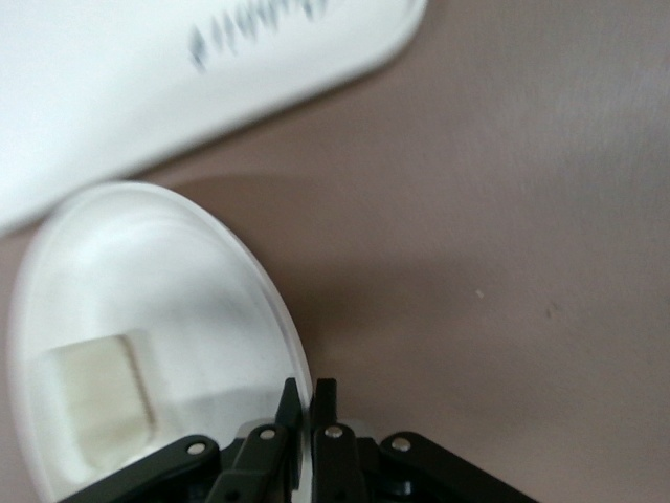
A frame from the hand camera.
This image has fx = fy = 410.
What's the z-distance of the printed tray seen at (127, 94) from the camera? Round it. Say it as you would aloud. eight inches
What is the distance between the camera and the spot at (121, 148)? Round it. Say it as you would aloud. eight inches
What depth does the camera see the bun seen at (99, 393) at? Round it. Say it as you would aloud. eight inches
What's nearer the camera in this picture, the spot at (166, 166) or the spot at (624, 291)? the spot at (624, 291)
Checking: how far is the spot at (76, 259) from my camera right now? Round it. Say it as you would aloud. eight inches
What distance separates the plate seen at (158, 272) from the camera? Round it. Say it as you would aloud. eight inches
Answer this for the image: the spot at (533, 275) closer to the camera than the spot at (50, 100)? yep
